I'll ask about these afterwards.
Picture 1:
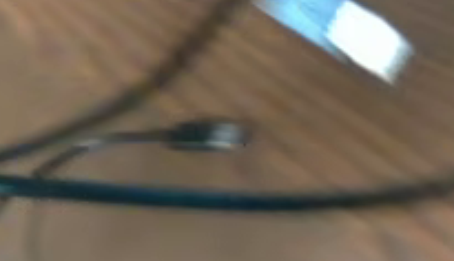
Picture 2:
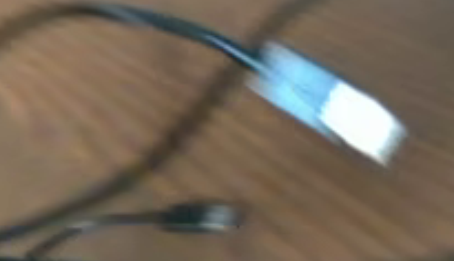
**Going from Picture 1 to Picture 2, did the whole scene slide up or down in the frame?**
down

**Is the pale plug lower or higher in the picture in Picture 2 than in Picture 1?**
lower

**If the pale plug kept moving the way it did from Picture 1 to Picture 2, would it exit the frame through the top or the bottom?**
the bottom

